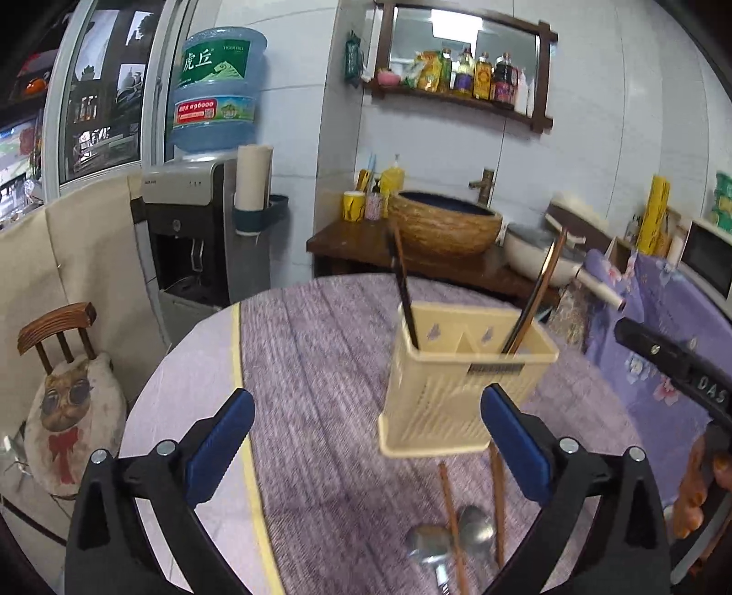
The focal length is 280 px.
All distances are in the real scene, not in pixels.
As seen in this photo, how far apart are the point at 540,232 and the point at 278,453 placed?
0.98 meters

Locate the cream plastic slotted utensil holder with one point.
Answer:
[461, 392]

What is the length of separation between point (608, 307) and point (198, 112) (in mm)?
1253

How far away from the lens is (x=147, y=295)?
0.74 m

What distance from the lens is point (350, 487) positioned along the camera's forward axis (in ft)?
0.78

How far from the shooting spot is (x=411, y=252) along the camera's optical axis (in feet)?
2.66

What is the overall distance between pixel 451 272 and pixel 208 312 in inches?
28.37

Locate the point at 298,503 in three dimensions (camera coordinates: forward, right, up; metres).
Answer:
(0.215, -0.066, -0.187)

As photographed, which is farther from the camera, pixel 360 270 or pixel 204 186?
pixel 360 270

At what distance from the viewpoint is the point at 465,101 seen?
2.622 feet

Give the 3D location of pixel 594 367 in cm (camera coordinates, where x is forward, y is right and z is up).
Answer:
(43.0, 47.3, -12.4)

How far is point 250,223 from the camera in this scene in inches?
25.87

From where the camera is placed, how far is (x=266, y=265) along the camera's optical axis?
0.94 metres

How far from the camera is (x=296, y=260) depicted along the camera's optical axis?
0.94 meters

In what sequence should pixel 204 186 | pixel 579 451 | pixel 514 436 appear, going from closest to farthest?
pixel 579 451, pixel 514 436, pixel 204 186

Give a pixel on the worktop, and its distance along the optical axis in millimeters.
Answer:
(311, 375), 364 millimeters

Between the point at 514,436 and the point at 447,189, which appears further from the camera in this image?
the point at 447,189

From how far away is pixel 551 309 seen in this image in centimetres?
73.5

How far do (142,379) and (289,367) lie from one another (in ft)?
2.64
